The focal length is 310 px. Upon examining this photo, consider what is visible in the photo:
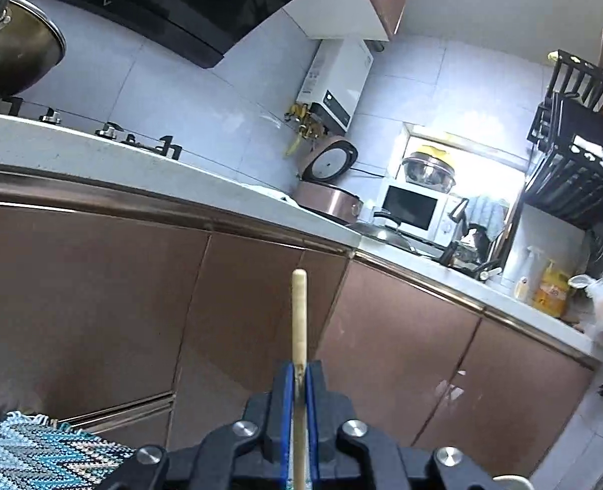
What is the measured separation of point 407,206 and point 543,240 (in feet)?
2.282

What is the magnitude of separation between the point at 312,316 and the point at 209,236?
508 millimetres

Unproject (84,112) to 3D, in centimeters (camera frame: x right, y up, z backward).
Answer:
(-58.5, 38.8, -63.4)

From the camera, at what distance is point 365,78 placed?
147.5 cm

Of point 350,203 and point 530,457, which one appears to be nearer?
point 530,457

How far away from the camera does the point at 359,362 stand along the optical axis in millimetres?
918

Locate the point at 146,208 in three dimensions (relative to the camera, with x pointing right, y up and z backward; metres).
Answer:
(-0.189, 0.049, -0.345)

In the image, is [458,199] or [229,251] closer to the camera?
[229,251]

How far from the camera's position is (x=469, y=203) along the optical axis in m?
1.061

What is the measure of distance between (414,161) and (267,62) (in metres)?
0.826

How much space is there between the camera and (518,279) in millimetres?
1119

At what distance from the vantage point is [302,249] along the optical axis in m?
0.699

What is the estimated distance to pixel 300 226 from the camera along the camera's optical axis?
643mm

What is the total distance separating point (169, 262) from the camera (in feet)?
1.317

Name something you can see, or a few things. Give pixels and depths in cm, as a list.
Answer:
- single wooden chopstick (298,321): 12.4 cm

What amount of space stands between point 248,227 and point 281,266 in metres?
0.160

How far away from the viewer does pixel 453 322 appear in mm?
796

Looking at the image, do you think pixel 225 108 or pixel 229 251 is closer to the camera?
pixel 229 251
